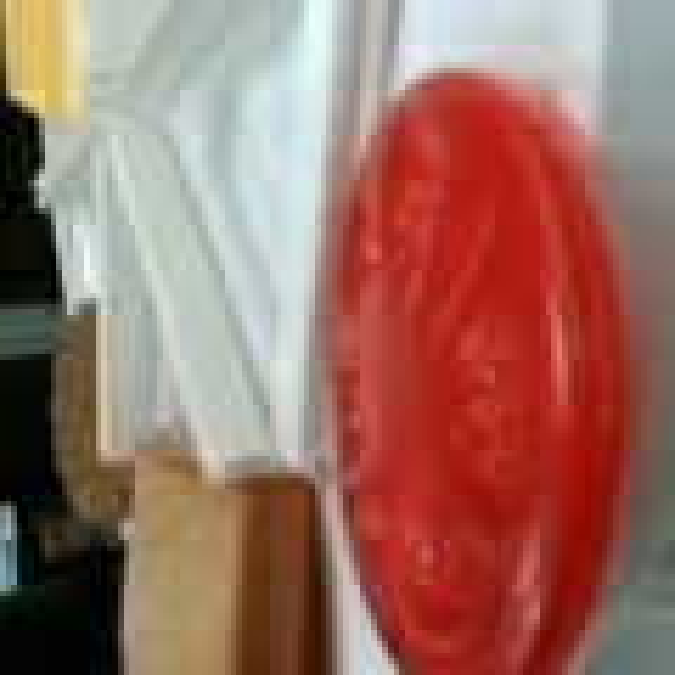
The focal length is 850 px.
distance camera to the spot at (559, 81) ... 7.4cm
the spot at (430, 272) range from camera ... 8.4cm
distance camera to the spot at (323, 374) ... 12.7cm
